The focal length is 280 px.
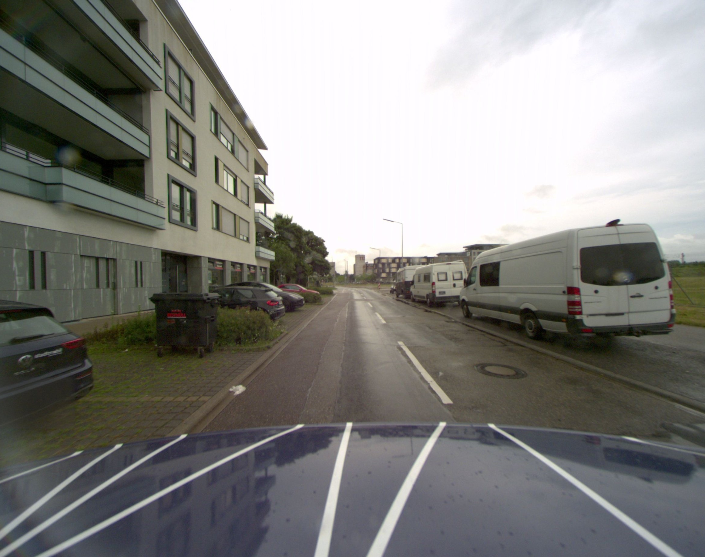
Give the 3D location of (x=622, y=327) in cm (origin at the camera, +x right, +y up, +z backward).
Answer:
(524, -97, -543)

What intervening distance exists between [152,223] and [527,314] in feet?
51.8

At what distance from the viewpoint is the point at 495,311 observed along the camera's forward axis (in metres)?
8.80

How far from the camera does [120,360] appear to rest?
5903mm

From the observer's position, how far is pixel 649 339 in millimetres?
5444

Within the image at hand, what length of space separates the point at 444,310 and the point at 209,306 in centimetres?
1173

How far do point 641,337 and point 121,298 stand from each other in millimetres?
16900

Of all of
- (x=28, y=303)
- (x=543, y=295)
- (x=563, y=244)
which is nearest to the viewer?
(x=563, y=244)

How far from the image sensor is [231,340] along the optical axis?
6.57m

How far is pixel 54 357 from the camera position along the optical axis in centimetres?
285

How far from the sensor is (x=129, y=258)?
12277 mm

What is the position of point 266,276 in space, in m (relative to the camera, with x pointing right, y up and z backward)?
(-10.32, 0.27, -32.82)

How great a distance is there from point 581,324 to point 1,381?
823cm

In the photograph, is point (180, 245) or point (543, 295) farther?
point (180, 245)

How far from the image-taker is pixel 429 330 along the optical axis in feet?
30.1

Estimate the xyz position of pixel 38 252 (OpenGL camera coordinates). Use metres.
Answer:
(-10.01, 0.82, -8.67)

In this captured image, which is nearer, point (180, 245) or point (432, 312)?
point (432, 312)

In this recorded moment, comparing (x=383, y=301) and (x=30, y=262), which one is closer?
(x=30, y=262)

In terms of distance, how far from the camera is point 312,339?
8084 mm

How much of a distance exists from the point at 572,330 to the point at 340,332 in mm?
5896

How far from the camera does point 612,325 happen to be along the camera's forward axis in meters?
5.44

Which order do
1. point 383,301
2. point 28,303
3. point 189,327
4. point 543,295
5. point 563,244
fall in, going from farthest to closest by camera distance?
point 383,301 > point 28,303 > point 543,295 > point 563,244 > point 189,327

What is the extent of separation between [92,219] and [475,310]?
49.3 feet
